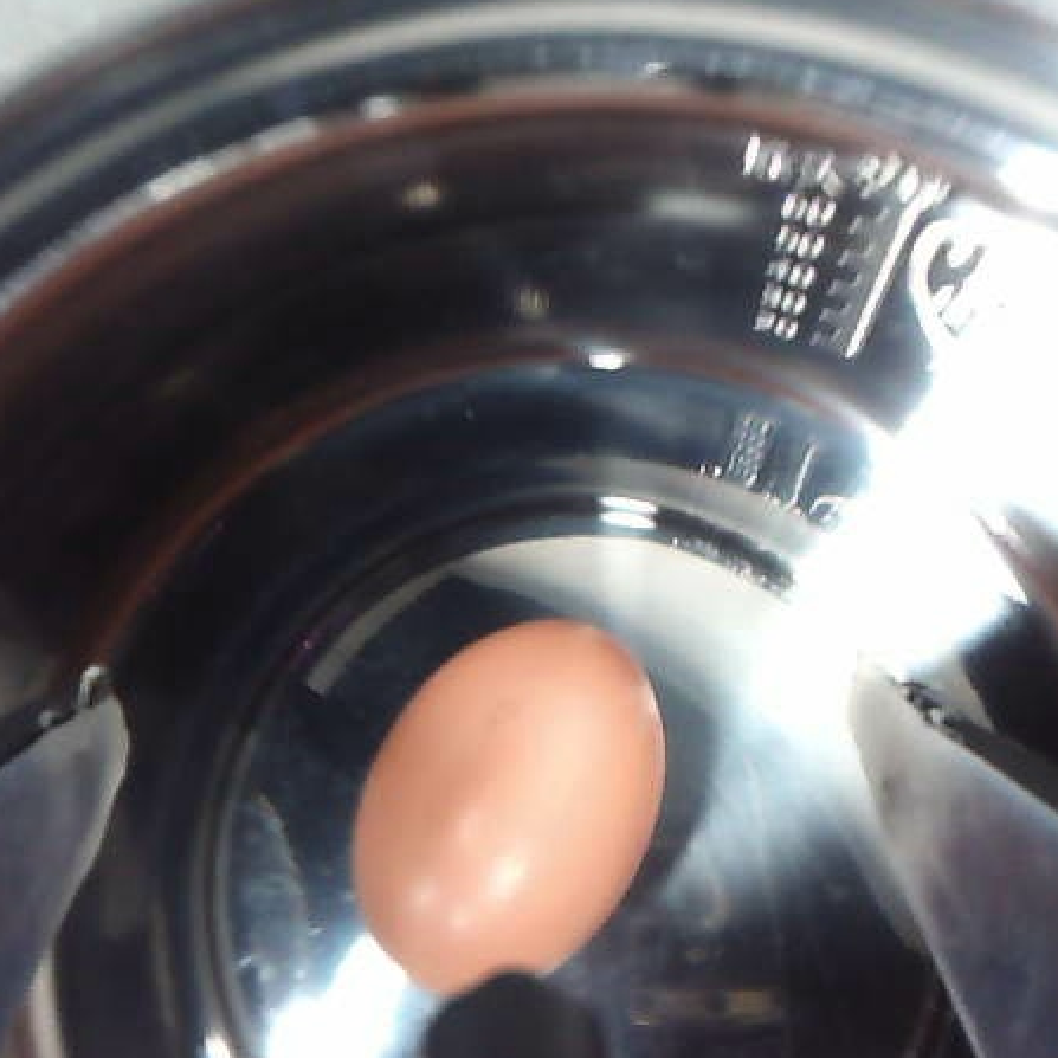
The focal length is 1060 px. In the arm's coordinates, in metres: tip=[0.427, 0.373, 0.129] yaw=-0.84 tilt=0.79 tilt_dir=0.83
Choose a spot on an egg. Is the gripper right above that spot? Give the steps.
Egg: at (510, 798)
Spot straight below the gripper: (507, 729)
Error right in the image ≈ 0.001 m
Error up in the image ≈ -0.010 m
Image right, in the arm's axes = (cos(yaw), sin(yaw)) = (cos(-0.84), sin(-0.84)) = (0.667, -0.745)
Image up, in the arm's axes = (-sin(yaw), cos(yaw)) = (0.745, 0.667)
Move = error right × image right + error up × image up = 0.001 × (0.667, -0.745) + (-0.010) × (0.745, 0.667) = (-0.007, -0.007) m
Target = tip + move = (0.427, 0.373) + (-0.007, -0.007) = (0.420, 0.366) m
Distance to move = √((-0.007)² + (-0.007)²) = 0.010 m
Lined up (within 0.02 m)? 0.010 < 0.02, so yes
